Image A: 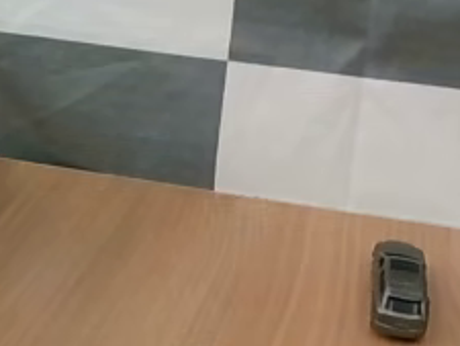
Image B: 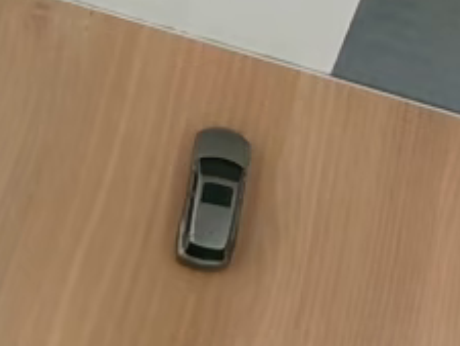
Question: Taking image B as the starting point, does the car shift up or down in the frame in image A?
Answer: Down.

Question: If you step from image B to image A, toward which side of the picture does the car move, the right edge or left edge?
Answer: Right edge.

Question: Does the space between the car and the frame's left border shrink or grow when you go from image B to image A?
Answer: Grow.

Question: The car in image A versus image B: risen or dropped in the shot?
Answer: Dropped.

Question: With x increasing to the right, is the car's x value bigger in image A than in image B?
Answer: Yes.

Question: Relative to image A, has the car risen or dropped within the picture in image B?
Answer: Risen.

